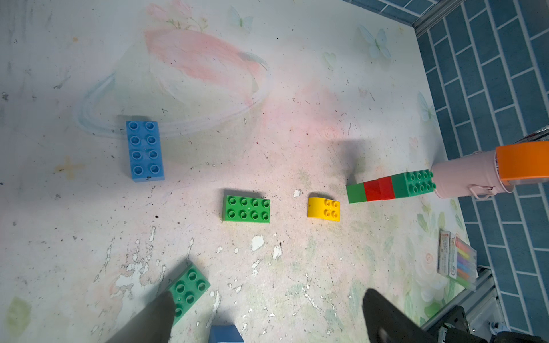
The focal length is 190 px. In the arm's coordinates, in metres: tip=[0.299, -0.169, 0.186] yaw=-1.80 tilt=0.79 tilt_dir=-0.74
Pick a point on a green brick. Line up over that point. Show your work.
Green brick: pixel (250, 210)
Spot straight below the gripper: (209, 251)
Error right in the image ≈ 0.047 m
Error up in the image ≈ 0.048 m
Image right, in the arm's axes = (cos(yaw), sin(yaw)) = (cos(-1.80), sin(-1.80)) = (-0.227, -0.974)
Image up, in the arm's axes = (-sin(yaw), cos(yaw)) = (0.974, -0.227)
Move = error right × image right + error up × image up = 0.047 × (-0.227, -0.974) + 0.048 × (0.974, -0.227) = (0.036, -0.057) m
New position = tip + move = (0.299, -0.169) + (0.036, -0.057) = (0.335, -0.226) m
Length of the move = √(0.036² + (-0.057)²) = 0.067 m
Already lined up (within 0.02 m)? 0.067 ≥ 0.02, so no
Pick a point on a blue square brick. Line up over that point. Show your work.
Blue square brick: pixel (143, 135)
Spot straight below the gripper: (209, 251)
Error right in the image ≈ -0.083 m
Error up in the image ≈ 0.126 m
Image right, in the arm's axes = (cos(yaw), sin(yaw)) = (cos(-1.80), sin(-1.80)) = (-0.227, -0.974)
Image up, in the arm's axes = (-sin(yaw), cos(yaw)) = (0.974, -0.227)
Move = error right × image right + error up × image up = -0.083 × (-0.227, -0.974) + 0.126 × (0.974, -0.227) = (0.142, 0.052) m
New position = tip + move = (0.299, -0.169) + (0.142, 0.052) = (0.441, -0.117) m
Length of the move = √(0.142² + 0.052²) = 0.151 m
Already lined up (within 0.02 m)? 0.151 ≥ 0.02, so no
